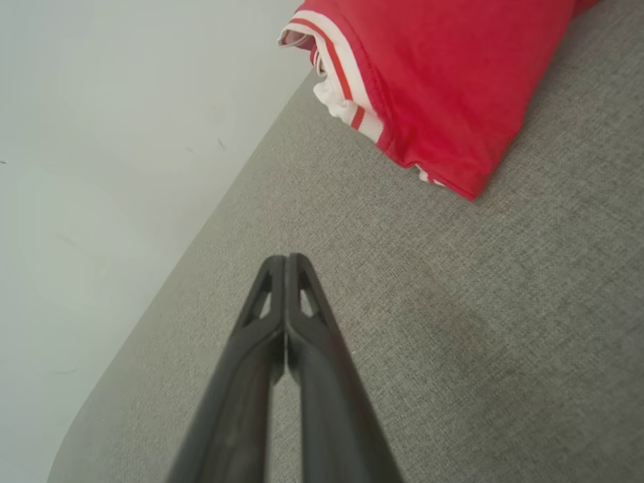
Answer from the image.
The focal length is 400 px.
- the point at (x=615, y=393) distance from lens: 11.0 centimeters.
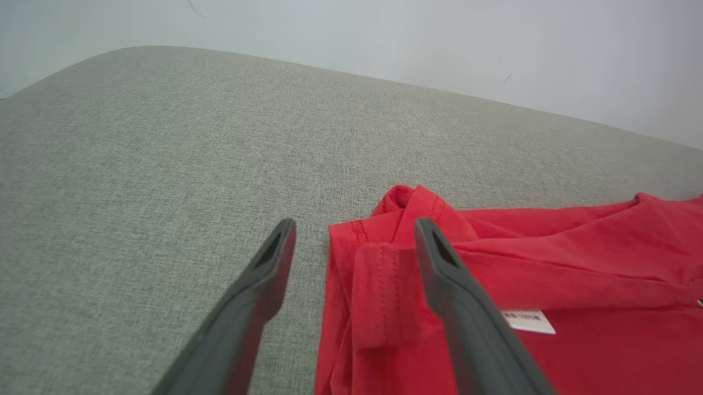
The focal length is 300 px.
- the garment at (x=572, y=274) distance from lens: 13.2 centimeters.
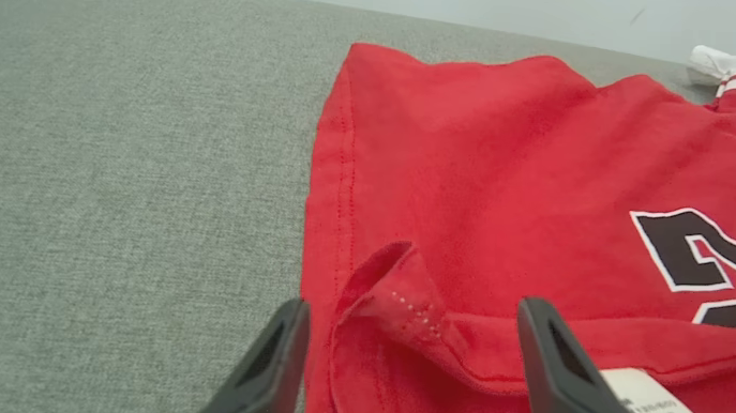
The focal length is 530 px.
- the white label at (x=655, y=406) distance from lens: 11.1 centimeters.
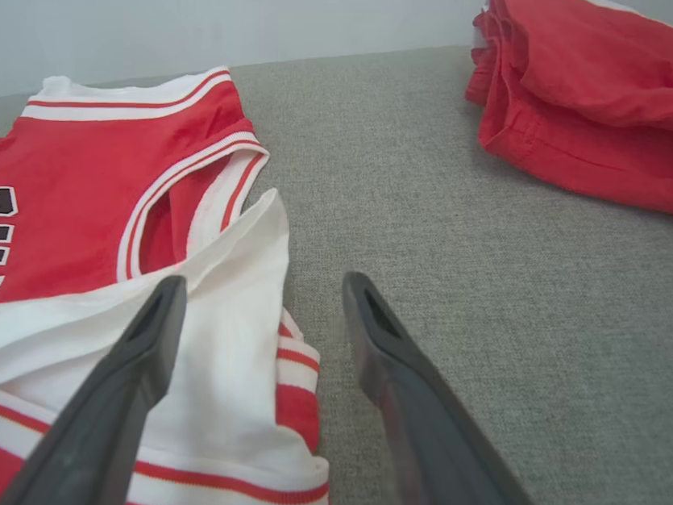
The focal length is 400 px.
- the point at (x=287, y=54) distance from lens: 45.3 centimeters.
